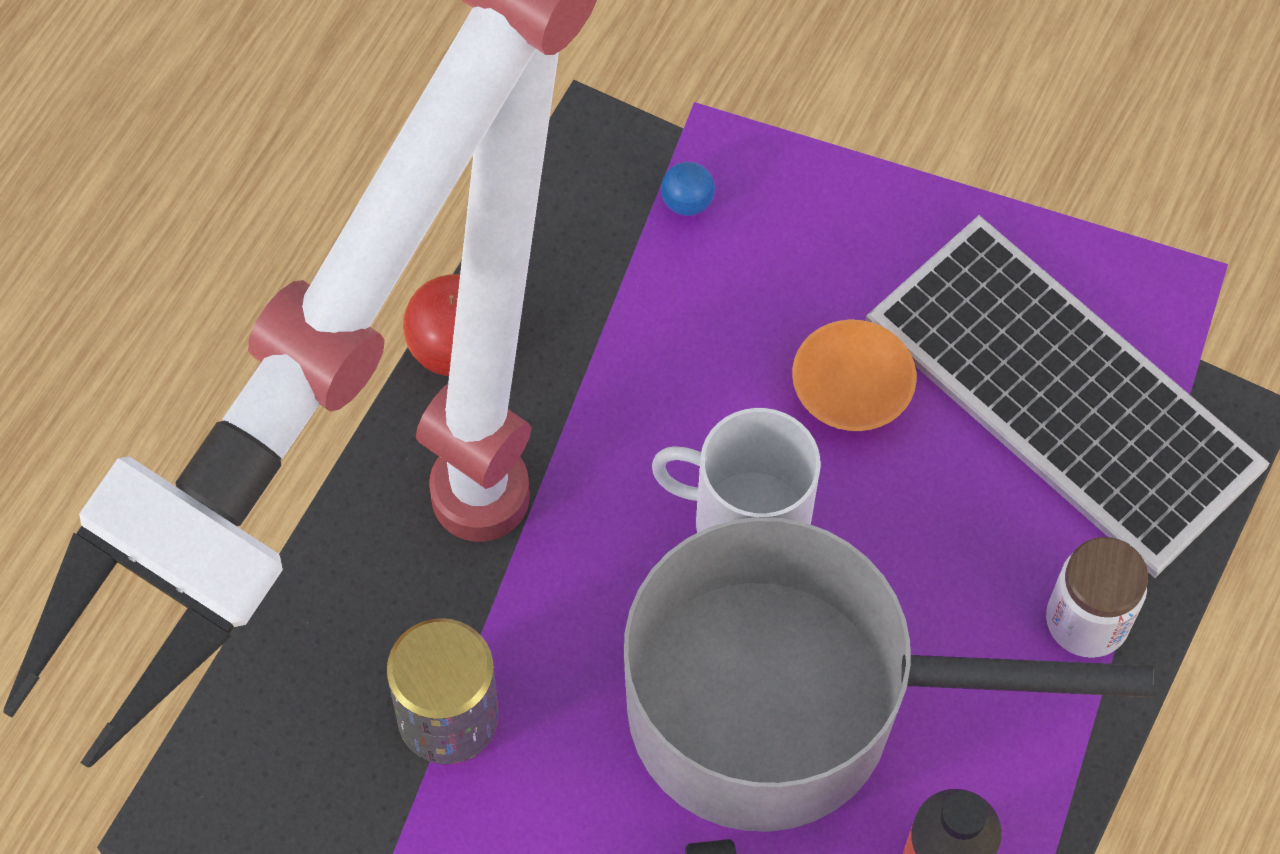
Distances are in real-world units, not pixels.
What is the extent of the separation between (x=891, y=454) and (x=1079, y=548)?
0.193m

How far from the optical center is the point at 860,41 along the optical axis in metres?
3.308

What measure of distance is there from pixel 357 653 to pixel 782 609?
1.040 ft

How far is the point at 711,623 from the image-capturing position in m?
2.010

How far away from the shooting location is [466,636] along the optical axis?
189.0cm

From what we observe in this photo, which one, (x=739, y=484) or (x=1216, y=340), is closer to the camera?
(x=739, y=484)

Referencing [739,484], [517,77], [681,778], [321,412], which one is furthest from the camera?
[321,412]

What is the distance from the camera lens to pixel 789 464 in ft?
6.645

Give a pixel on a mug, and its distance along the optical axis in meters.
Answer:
(749, 469), 2.057 meters

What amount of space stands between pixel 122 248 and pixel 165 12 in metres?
0.331

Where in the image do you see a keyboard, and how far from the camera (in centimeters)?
(1068, 394), 207.8 centimeters

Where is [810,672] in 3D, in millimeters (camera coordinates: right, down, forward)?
(126, 181, 1994)

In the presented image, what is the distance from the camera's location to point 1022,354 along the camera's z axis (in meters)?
2.092

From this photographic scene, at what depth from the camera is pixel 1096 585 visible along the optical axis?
1.928 m

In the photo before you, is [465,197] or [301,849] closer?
[301,849]

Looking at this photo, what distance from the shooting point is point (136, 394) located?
3.095m

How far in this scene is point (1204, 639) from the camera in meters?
2.981

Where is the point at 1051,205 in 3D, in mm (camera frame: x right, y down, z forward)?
(489, -263, 3213)

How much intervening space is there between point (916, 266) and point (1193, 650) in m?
0.991
